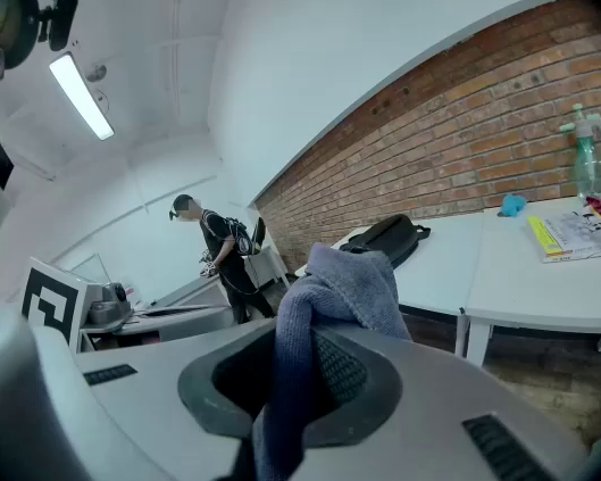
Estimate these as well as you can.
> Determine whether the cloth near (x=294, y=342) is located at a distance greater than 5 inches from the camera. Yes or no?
no
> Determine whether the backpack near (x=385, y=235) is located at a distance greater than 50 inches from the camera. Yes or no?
no
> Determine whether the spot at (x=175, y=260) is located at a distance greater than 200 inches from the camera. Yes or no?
no
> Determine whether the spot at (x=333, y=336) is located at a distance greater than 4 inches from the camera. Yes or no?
no
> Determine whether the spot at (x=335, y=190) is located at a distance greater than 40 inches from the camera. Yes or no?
yes
